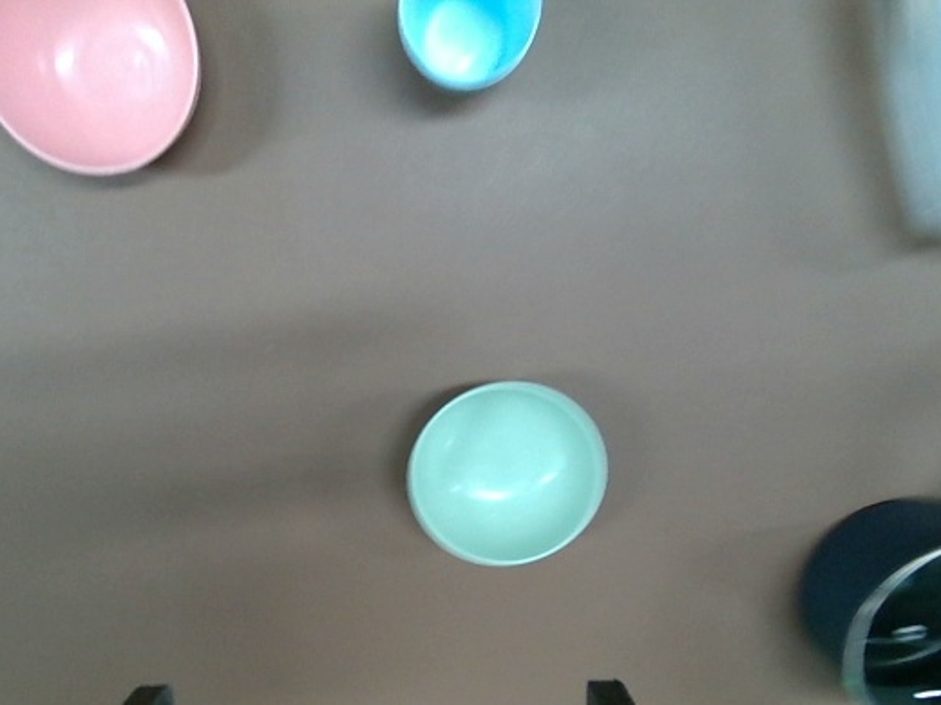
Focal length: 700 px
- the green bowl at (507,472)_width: 14.4 cm
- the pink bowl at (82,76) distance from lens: 44.9 cm
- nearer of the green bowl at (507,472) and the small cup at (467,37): The small cup
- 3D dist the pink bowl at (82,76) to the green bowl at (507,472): 39.6 cm
